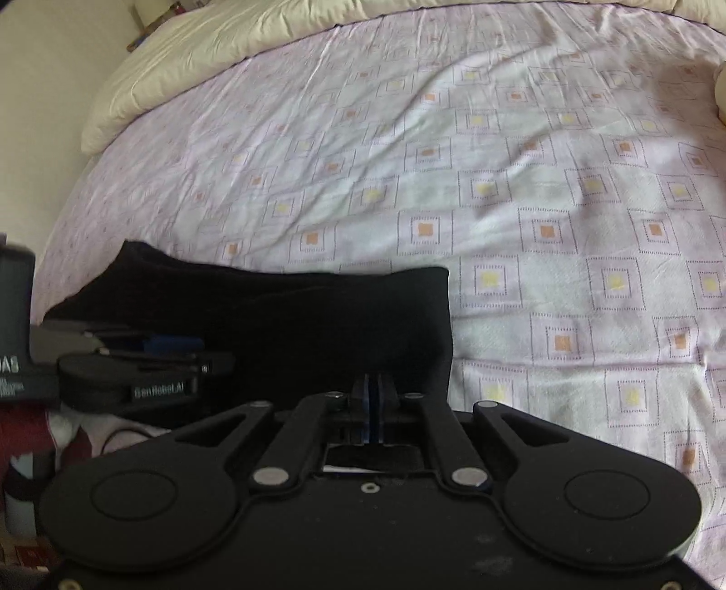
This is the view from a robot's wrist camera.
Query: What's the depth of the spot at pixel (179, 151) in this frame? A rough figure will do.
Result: 41 cm.
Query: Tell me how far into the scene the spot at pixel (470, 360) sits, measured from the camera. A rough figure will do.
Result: 19 cm.
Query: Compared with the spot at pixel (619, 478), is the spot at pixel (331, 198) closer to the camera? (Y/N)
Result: N.
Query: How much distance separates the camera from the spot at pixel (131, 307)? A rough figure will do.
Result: 30 cm.
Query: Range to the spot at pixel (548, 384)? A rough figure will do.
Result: 17 cm.
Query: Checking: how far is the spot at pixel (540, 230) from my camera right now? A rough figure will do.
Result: 21 cm.
